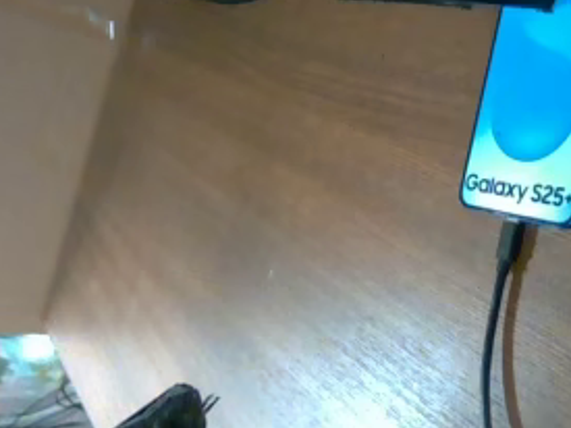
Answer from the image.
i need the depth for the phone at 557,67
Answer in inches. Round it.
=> The camera is 12 inches from the phone at 557,67.
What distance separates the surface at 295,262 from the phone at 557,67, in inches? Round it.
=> roughly 9 inches
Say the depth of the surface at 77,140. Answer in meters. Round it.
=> I'd estimate 0.89 meters.
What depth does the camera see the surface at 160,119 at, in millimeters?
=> 716 millimeters from the camera.
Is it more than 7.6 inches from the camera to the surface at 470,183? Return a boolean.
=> true
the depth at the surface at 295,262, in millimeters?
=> Roughly 472 millimeters from the viewpoint.
